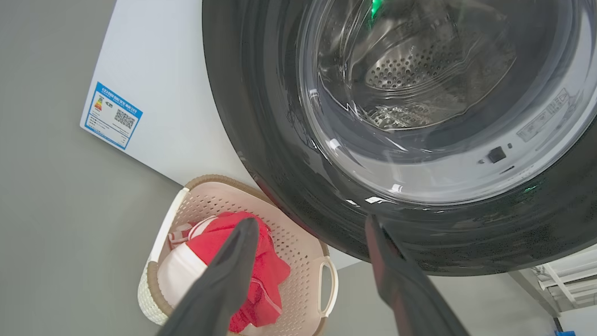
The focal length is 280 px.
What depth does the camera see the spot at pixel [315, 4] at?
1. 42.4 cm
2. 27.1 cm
2
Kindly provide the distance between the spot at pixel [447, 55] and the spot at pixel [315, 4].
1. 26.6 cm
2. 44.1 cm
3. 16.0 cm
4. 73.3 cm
3
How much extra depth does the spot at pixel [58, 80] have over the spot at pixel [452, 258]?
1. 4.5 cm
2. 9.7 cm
2
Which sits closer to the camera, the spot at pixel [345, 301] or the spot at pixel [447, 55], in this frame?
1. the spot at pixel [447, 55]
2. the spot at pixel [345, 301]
1
